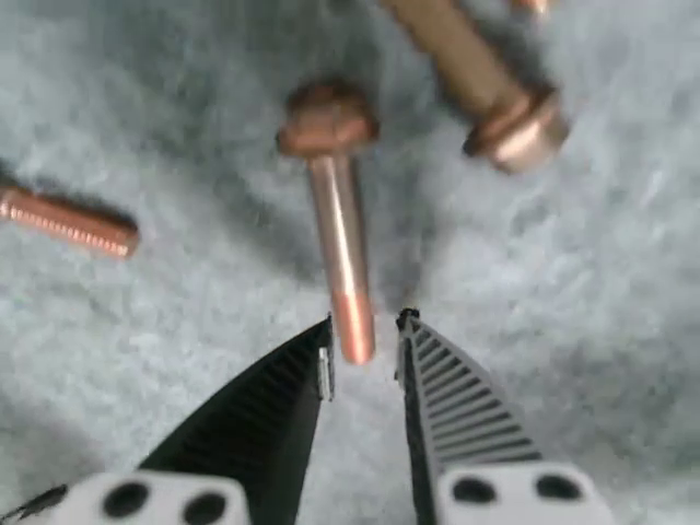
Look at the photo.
Operator: What depth would a depth sensor at the camera report for the point at (333, 264) in millimetres? Digits only.
Robot: 112
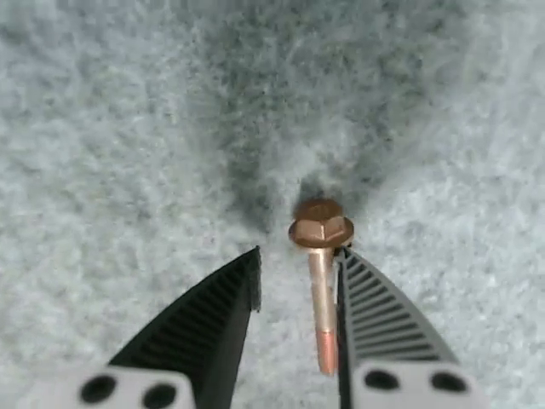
Operator: What depth would a depth sensor at the camera report for the point at (533, 368) in millimetres? Digits only.
Robot: 175
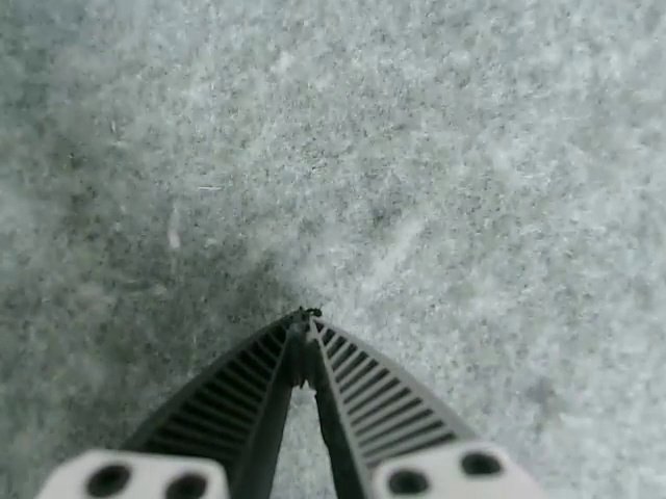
Operator: What depth would a depth sensor at the camera report for the point at (144, 111) in millimetres? Digits only.
Robot: 137
